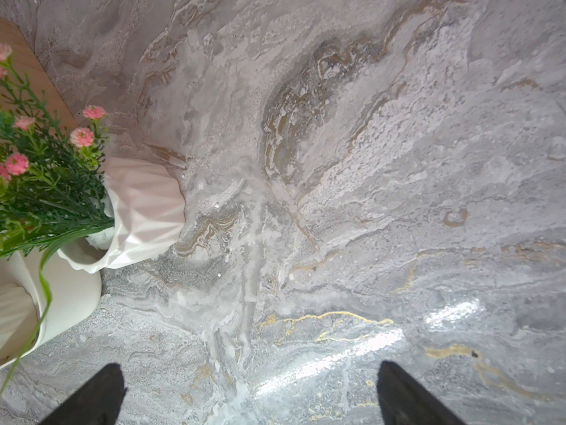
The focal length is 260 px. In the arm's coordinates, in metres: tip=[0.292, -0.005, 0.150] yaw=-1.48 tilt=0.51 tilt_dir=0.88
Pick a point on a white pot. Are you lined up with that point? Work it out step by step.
White pot: pixel (145, 196)
Going straight down, the gripper lands at: (308, 274)
Error right in the image ≈ -0.124 m
Error up in the image ≈ 0.060 m
Image right, in the arm's axes = (cos(yaw), sin(yaw)) = (cos(-1.48), sin(-1.48)) = (0.091, -0.996)
Image up, in the arm's axes = (-sin(yaw), cos(yaw)) = (0.996, 0.091)
Move = error right × image right + error up × image up = -0.124 × (0.091, -0.996) + 0.060 × (0.996, 0.091) = (0.048, 0.129) m
Target = tip + move = (0.292, -0.005) + (0.048, 0.129) = (0.340, 0.124) m
Distance to move = √(0.048² + 0.129²) = 0.138 m
Lined up (within 0.02 m)? 0.138 ≥ 0.02, so no
